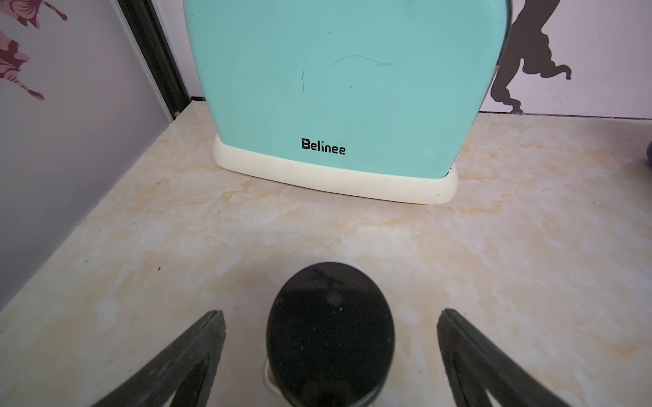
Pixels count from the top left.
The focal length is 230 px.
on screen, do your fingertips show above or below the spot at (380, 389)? above
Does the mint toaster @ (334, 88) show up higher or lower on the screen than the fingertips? higher
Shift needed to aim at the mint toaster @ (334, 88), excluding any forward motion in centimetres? 1 centimetre right and 8 centimetres up
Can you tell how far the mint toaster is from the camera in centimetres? ~17 centimetres
